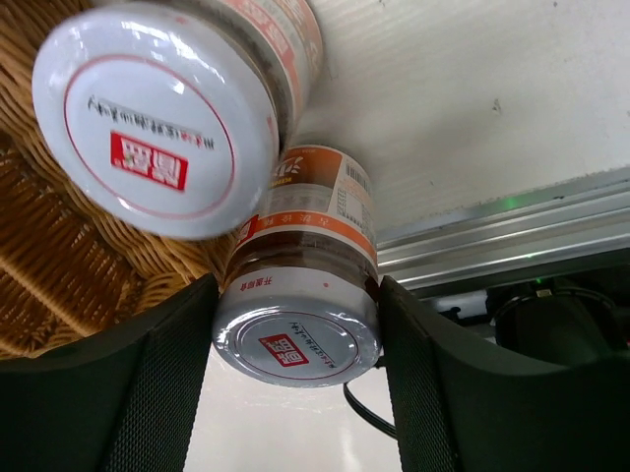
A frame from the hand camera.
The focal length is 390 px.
[request] From the camera's point of view, which is nearer: point (138, 135) or point (57, 282)?
A. point (57, 282)
B. point (138, 135)
[reply] B
[request] From the camera's point of view, which is nearer: point (137, 369) or point (569, 211)?
A. point (137, 369)
B. point (569, 211)
[reply] A
[request] From the camera's point of view, which is nearer: point (243, 289) or point (427, 96)?
A. point (427, 96)
B. point (243, 289)
[reply] B
[request] What distance separates point (191, 121) from the camera?
A. 9.1 centimeters
B. 13.1 centimeters
[reply] A
[request] Next, the distance between point (569, 211) and point (427, 96).
A. 16.0 centimeters
B. 5.9 centimeters
C. 9.7 centimeters
D. 26.3 centimeters
[reply] C
[request] Between point (243, 289) and point (57, 282), how far is it?
A. 15.2 centimeters
B. 7.2 centimeters
C. 3.4 centimeters
D. 32.1 centimeters
[reply] A
